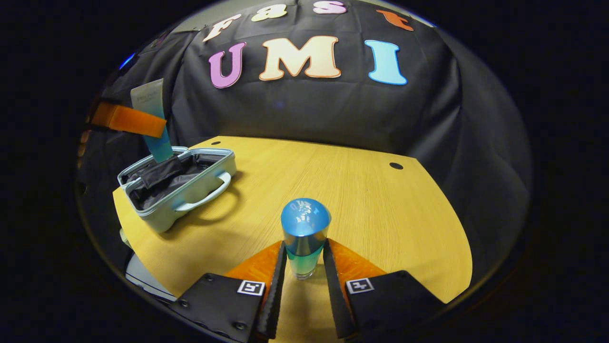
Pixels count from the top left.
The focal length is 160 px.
[request] What is the distance between the camera and point column 313, row 170?
Options: 86.7 centimeters | 50.1 centimeters
[reply] 50.1 centimeters
[request] Point column 420, row 209 and point column 371, row 175: which one is nearer to the camera?
Options: point column 420, row 209 | point column 371, row 175
[reply] point column 420, row 209
[request] From the camera's viewpoint, is point column 329, row 122 closer in than point column 305, row 204?
Options: Yes | No
[reply] No
[request] Taking depth into account, what's the distance between point column 329, row 122 and point column 313, row 170?
Options: 307.1 centimeters | 70.3 centimeters | 33.6 centimeters | 146.9 centimeters
[reply] 33.6 centimeters
[request] Find the depth of point column 266, row 276.
Options: 18.9 centimeters | 8.1 centimeters | 12.4 centimeters
[reply] 8.1 centimeters
[request] Judging from the image, how far is point column 204, row 271 from point column 420, row 209?
Options: 36.7 centimeters | 52.9 centimeters | 76.2 centimeters | 109.9 centimeters
[reply] 52.9 centimeters
